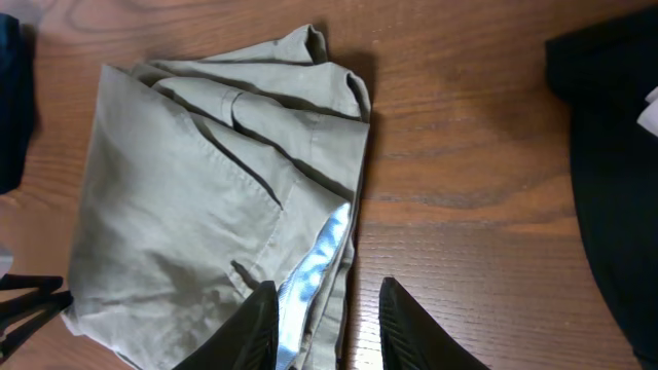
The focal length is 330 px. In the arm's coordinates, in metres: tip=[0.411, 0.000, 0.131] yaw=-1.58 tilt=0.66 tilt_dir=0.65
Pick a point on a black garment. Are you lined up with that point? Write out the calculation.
Black garment: at (601, 70)
Spot straight below the gripper: (418, 251)
Gap right in the picture ≈ 0.097 m
Gap up in the picture ≈ 0.099 m
Picture right, in the arm's axes = (cos(yaw), sin(yaw)) = (cos(-1.58), sin(-1.58)) = (-0.009, -1.000)
Picture up, in the arm's axes = (-sin(yaw), cos(yaw)) = (1.000, -0.009)
Move = gap right · picture right + gap up · picture up = 0.097 · (-0.009, -1.000) + 0.099 · (1.000, -0.009) = (0.098, -0.098) m
New position = tip + move = (0.411, 0.000) + (0.098, -0.098) = (0.509, -0.098) m
Distance to move = √(0.098² + (-0.098)²) = 0.139 m
Lined up (within 0.02 m)? 0.139 ≥ 0.02, so no
